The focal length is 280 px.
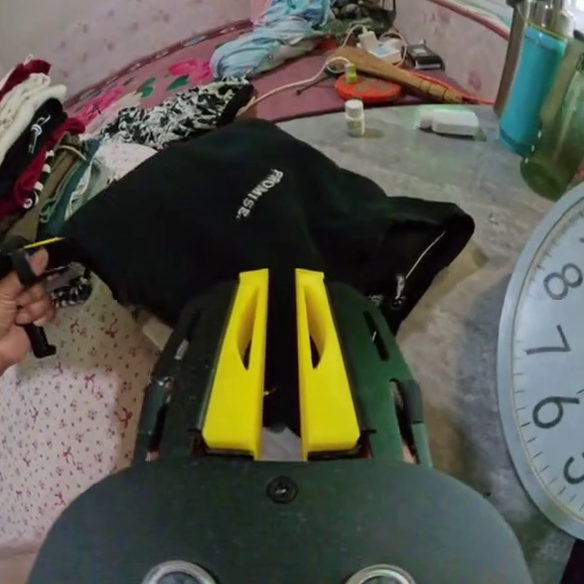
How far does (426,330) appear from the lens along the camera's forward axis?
0.359 metres

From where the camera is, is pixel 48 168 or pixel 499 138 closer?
pixel 48 168

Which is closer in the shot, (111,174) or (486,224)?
(486,224)

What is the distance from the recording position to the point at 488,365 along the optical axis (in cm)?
32.2

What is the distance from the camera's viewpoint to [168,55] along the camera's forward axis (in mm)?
1629

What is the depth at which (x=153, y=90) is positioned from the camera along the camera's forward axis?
4.142 feet

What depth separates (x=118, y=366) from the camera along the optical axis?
0.417 m

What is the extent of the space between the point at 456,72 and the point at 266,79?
79.1cm

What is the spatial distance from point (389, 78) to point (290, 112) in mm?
397

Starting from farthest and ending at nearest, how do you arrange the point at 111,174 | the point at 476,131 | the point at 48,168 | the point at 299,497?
the point at 111,174 → the point at 476,131 → the point at 48,168 → the point at 299,497

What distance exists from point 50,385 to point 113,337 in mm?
204

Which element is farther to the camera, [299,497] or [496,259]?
[496,259]

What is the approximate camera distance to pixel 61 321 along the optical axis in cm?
48.2

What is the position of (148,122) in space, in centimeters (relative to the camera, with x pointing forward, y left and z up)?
(96.8, 61.8, 73.0)

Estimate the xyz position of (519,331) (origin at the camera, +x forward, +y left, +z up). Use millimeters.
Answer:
(289, -293, -54)

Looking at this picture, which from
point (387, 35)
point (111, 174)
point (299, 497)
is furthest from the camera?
point (387, 35)

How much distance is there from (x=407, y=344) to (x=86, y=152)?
0.731 metres

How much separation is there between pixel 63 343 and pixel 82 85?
9.840 ft

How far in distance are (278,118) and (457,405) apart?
897mm

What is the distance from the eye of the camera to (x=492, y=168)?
45.3cm

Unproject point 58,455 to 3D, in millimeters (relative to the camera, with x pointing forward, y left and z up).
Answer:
(357, 433, -318)

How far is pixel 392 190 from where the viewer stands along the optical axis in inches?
18.18

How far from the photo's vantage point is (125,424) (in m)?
0.372
